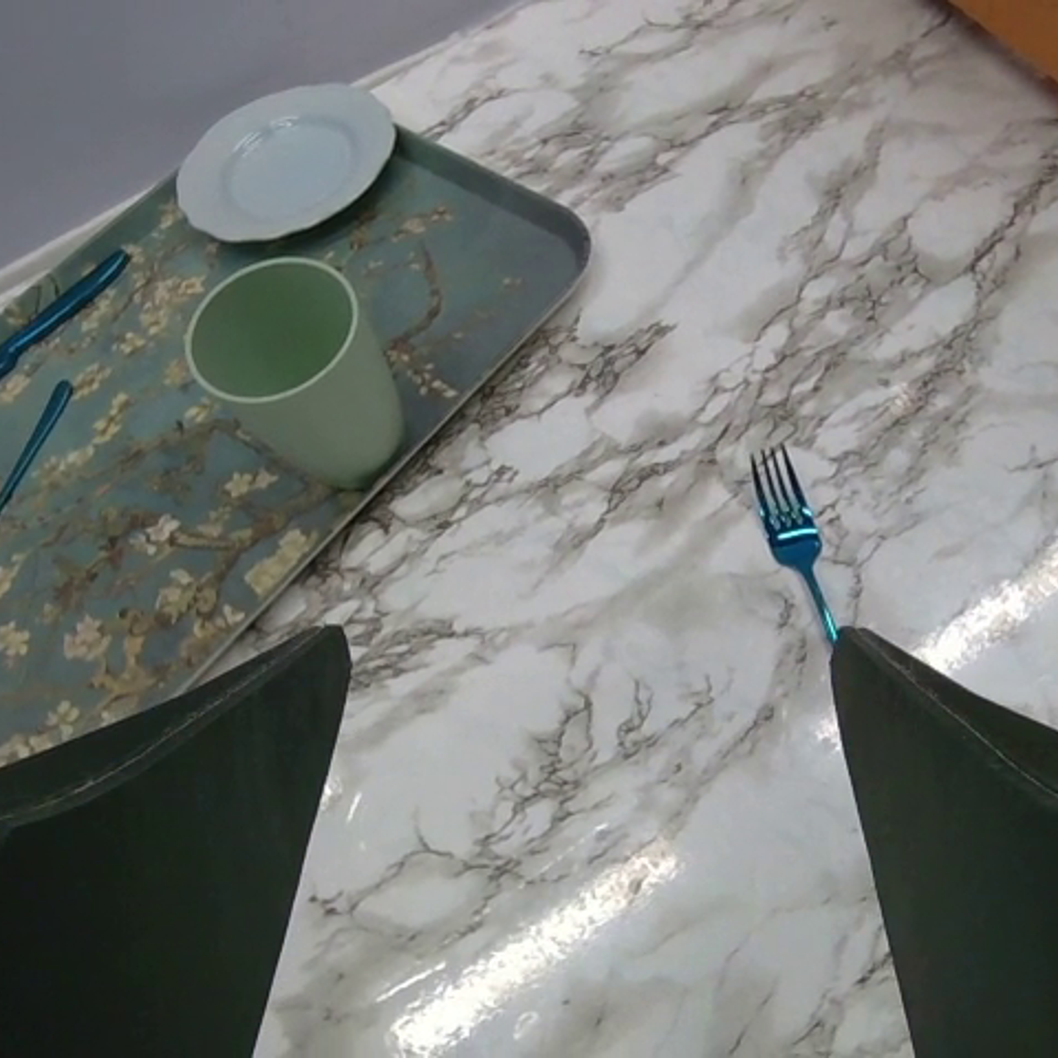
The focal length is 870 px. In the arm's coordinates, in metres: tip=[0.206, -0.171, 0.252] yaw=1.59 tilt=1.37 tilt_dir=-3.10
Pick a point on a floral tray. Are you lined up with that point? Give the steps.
Floral tray: pixel (157, 527)
Going straight down, the gripper lands at: (694, 855)
Error right in the picture ≈ -0.284 m
Error up in the picture ≈ 0.174 m
Picture right, in the arm's axes = (cos(yaw), sin(yaw)) = (cos(1.59), sin(1.59)) = (-0.019, 1.000)
Picture up, in the arm's axes = (-sin(yaw), cos(yaw)) = (-1.000, -0.019)
Move = error right × picture right + error up × picture up = -0.284 × (-0.019, 1.000) + 0.174 × (-1.000, -0.019) = (-0.169, -0.287) m
Goal = tip + move = (0.206, -0.171) + (-0.169, -0.287) = (0.037, -0.458) m
Length of the move = √((-0.169)² + (-0.287)²) = 0.333 m
Lined up (within 0.02 m)? 0.333 ≥ 0.02, so no
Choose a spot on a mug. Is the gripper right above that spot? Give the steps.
Mug: pixel (283, 347)
Going straight down, the gripper lands at: (694, 855)
Error right in the picture ≈ -0.183 m
Error up in the picture ≈ 0.227 m
Picture right, in the arm's axes = (cos(yaw), sin(yaw)) = (cos(1.59), sin(1.59)) = (-0.019, 1.000)
Picture up, in the arm's axes = (-sin(yaw), cos(yaw)) = (-1.000, -0.019)
Move = error right × picture right + error up × picture up = -0.183 × (-0.019, 1.000) + 0.227 × (-1.000, -0.019) = (-0.224, -0.187) m
Goal = tip + move = (0.206, -0.171) + (-0.224, -0.187) = (-0.018, -0.358) m
Length of the move = √((-0.224)² + (-0.187)²) = 0.292 m
Lined up (within 0.02 m)? 0.292 ≥ 0.02, so no
